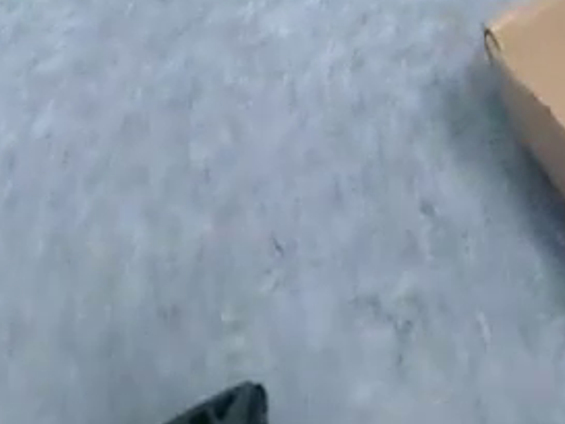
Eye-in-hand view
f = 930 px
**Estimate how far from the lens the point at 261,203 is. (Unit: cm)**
~30.4 centimeters

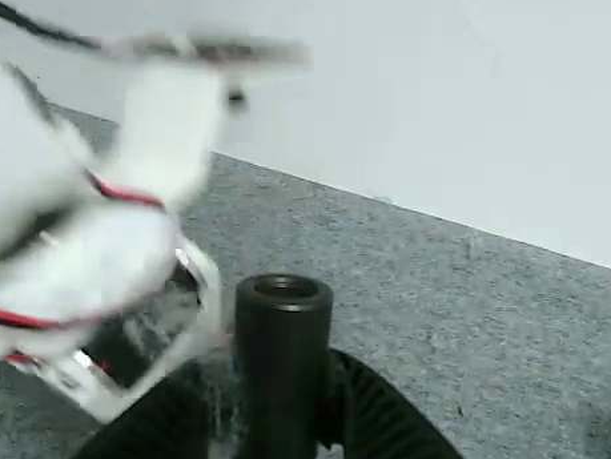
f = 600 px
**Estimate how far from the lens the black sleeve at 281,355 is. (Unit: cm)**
~11.6 centimeters

